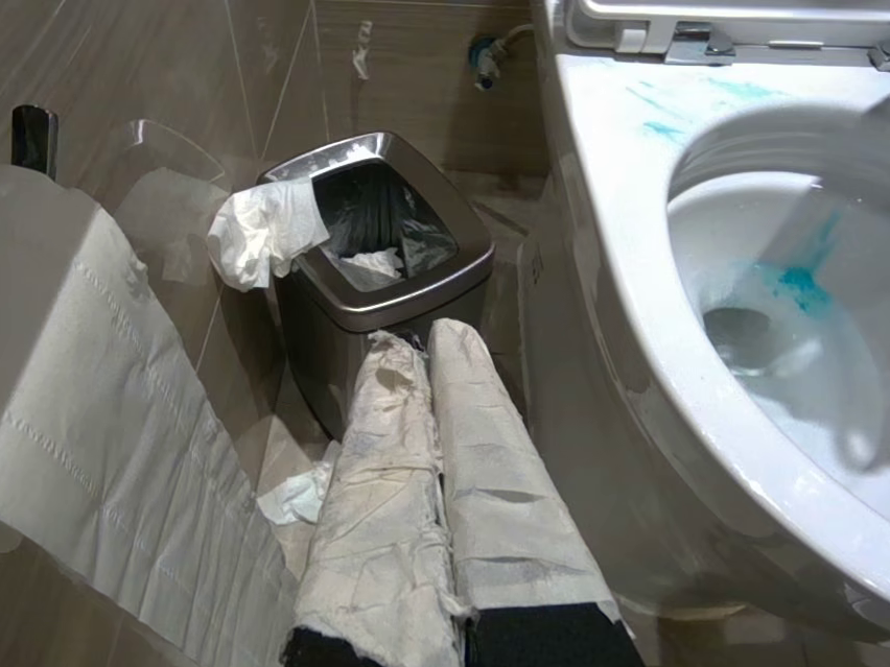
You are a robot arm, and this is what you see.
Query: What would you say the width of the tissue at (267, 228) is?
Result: About 10.2 cm, judging by the image.
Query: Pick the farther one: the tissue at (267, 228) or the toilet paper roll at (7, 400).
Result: Looks like the tissue.
